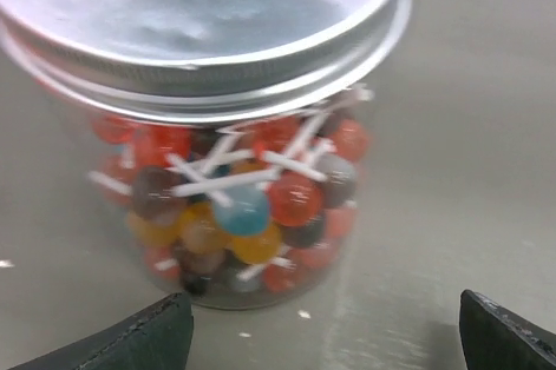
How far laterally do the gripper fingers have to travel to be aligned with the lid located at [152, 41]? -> 0.028 meters to the left
